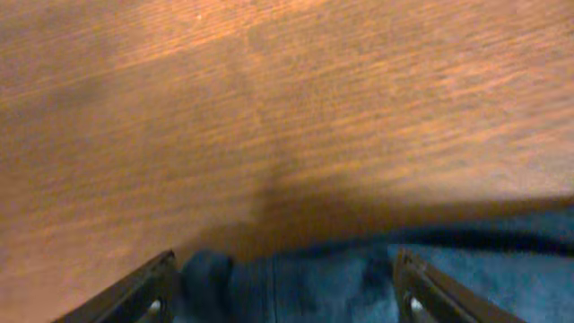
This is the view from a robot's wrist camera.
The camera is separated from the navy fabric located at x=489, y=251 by 12.7 centimetres.
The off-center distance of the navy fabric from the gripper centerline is 8.9 centimetres right.
